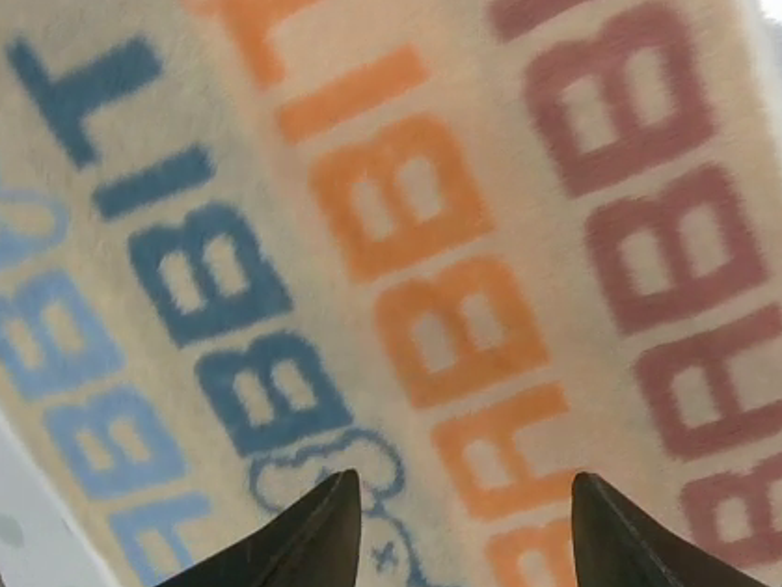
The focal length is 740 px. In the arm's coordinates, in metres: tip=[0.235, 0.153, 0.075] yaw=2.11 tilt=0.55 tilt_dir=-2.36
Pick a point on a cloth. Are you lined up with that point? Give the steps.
Cloth: at (449, 222)
Where the gripper would land: (501, 386)
Offset right in the image ≈ -0.014 m
Offset up in the image ≈ 0.047 m
Image right, in the arm's axes = (cos(yaw), sin(yaw)) = (cos(2.11), sin(2.11)) = (-0.513, 0.858)
Image up, in the arm's axes = (-sin(yaw), cos(yaw)) = (-0.858, -0.513)
Move = offset right × image right + offset up × image up = -0.014 × (-0.513, 0.858) + 0.047 × (-0.858, -0.513) = (-0.033, -0.036) m
New position = tip + move = (0.235, 0.153) + (-0.033, -0.036) = (0.202, 0.117) m
Length of the move = √((-0.033)² + (-0.036)²) = 0.049 m
Lined up (within 0.02 m)? 0.049 ≥ 0.02, so no
